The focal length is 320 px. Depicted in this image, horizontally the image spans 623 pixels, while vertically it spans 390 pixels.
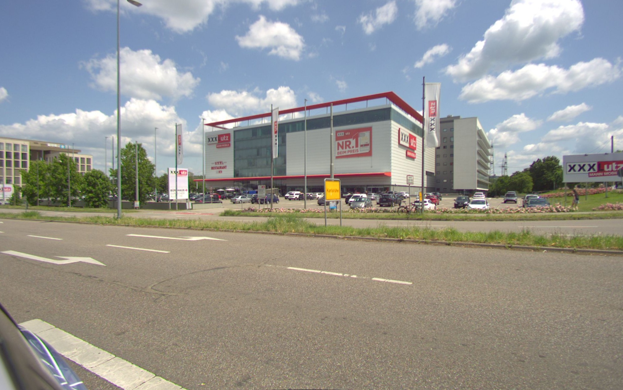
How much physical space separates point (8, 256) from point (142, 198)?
45730 mm

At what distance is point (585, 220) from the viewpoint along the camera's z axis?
17051 millimetres

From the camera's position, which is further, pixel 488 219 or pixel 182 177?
pixel 182 177

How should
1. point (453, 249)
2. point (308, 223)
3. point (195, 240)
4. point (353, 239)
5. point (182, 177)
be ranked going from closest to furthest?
point (453, 249)
point (353, 239)
point (195, 240)
point (308, 223)
point (182, 177)

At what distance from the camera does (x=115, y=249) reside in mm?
8764

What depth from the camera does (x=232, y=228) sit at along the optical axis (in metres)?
12.1

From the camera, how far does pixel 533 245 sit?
697 centimetres

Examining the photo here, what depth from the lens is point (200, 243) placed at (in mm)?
9271

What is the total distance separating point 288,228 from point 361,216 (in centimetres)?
1387

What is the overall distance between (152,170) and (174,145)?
34.4 feet

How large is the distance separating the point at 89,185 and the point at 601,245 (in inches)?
2616

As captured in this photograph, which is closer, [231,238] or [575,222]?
[231,238]

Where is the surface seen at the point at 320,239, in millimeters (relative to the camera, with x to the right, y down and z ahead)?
(392, 1289, 9397)

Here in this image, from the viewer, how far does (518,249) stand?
6955 mm

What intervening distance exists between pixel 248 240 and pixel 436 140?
20.9 m

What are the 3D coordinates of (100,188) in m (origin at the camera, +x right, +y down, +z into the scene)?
(-35.83, -0.97, 56.31)

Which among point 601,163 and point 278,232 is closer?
point 278,232

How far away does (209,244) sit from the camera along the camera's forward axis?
30.2ft

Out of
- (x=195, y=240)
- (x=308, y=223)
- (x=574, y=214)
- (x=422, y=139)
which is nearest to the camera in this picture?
(x=195, y=240)

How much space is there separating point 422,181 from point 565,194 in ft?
168

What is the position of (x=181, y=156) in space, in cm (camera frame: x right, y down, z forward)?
(-1640, -470, 4238)

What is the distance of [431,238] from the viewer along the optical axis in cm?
819

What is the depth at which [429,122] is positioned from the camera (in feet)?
85.3
